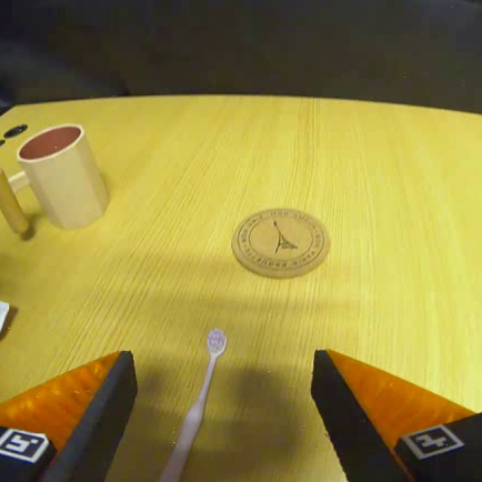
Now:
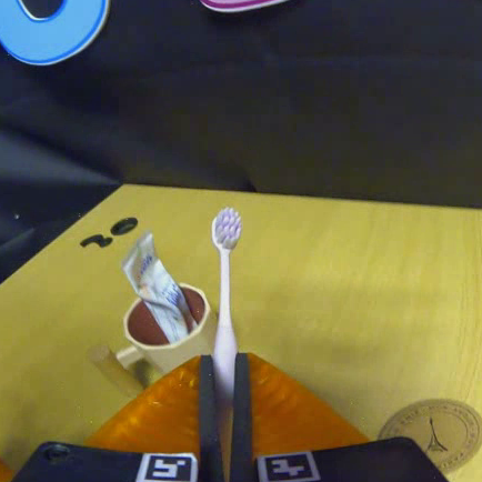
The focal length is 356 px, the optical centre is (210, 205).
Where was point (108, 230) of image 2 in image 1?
[1, 135]
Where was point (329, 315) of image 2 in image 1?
[182, 163]
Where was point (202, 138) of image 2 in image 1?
[84, 49]
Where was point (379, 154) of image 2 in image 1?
[223, 54]
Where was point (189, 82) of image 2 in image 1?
[78, 3]
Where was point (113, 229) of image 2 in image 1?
[6, 134]
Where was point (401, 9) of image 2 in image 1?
out of view
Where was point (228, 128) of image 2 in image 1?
[105, 39]
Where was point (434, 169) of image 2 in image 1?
[270, 64]
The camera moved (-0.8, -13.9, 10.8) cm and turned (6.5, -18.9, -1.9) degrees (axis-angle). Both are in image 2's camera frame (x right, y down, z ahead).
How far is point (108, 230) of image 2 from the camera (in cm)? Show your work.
In image 1: (1, 135)
Lens distortion: too large to triangulate
Depth ≈ 61.0 cm
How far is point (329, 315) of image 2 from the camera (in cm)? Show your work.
In image 1: (182, 163)
Lens distortion: too large to triangulate
Depth ≈ 34.0 cm
